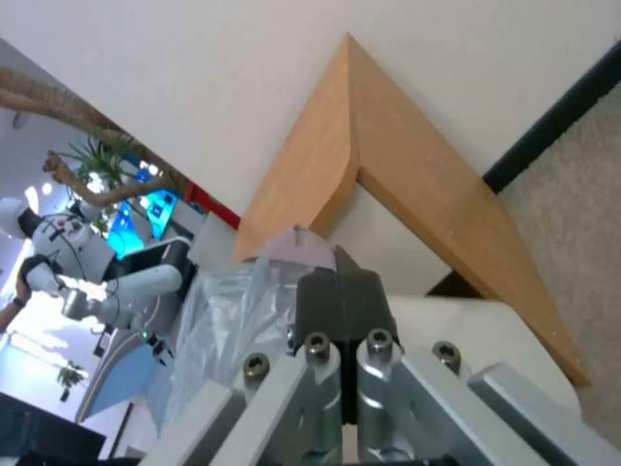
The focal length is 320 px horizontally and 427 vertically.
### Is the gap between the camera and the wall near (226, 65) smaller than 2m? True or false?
true

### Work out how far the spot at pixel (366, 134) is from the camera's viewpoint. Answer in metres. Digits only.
0.355

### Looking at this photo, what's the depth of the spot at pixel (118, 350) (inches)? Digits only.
193.4

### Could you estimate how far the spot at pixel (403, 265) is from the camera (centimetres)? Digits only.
37.4

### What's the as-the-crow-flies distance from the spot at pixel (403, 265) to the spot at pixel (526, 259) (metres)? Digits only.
0.348

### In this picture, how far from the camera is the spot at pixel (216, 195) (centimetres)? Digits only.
77.7

